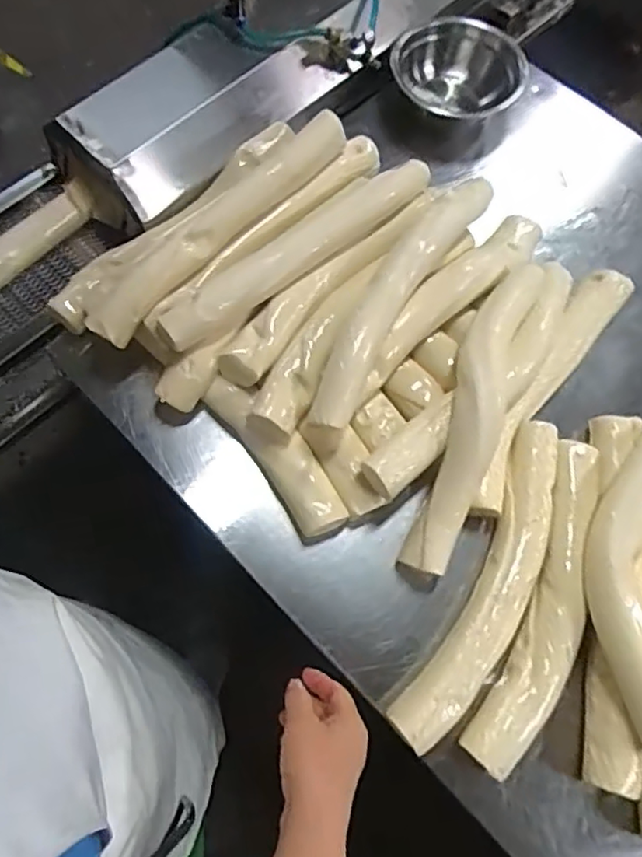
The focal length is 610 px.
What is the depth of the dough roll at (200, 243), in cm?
67.1
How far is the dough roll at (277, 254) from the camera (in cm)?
66.3
